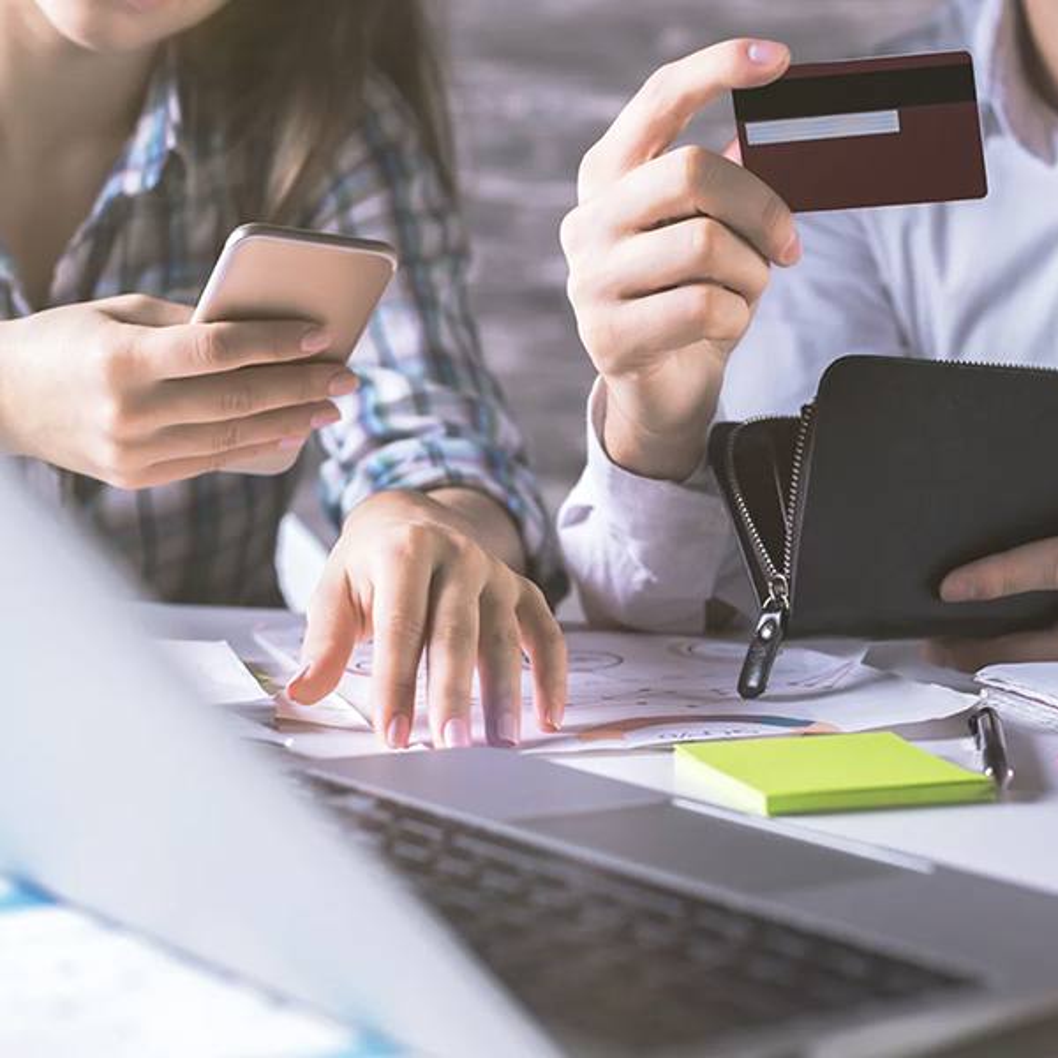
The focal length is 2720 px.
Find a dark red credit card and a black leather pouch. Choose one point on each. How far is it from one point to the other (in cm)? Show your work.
Dark red credit card: pixel (866, 133), depth ≈ 95.3 cm
Black leather pouch: pixel (942, 491), depth ≈ 95.1 cm
Gap in the image plane ≈ 12.8 cm
Depth gap = 95.3 - 95.1 = 0.2 cm
Straight-line distance = sqrt(gap in the image plane^2 + depth gap^2) = sqrt(12.8^2 + 0.2^2) = 12.8 cm
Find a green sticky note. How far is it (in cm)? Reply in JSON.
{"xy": [822, 774], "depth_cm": 80.8}
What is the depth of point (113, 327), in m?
1.019
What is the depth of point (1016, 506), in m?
0.969
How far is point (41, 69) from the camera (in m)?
1.333
